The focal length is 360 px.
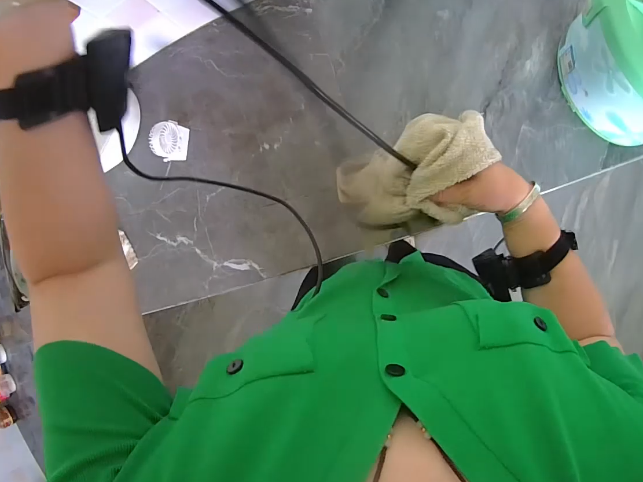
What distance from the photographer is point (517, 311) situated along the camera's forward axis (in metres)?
0.22

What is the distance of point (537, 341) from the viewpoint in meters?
0.19

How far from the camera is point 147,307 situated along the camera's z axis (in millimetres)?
782

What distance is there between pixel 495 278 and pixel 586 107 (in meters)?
0.41

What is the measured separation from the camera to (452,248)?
4.387 ft

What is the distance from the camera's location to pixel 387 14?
0.61 meters

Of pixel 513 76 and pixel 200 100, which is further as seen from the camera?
pixel 200 100

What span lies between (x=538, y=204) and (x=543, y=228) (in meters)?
0.03

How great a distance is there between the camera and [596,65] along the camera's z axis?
0.38 metres

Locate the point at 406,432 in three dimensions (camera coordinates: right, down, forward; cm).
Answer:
(4.4, 10.8, 17.5)

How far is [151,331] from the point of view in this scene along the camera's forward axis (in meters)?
1.74

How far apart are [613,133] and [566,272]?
0.40m

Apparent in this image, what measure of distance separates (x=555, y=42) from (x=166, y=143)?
83.2cm

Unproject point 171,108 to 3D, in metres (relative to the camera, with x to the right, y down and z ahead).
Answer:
(-0.353, -0.298, 0.731)

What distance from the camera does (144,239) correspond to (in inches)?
30.12

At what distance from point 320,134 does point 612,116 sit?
0.54 metres

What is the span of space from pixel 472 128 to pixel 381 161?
97 mm

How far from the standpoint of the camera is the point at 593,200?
4.309 feet

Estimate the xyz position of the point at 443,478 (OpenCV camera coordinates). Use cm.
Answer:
(5.8, 12.3, 14.5)
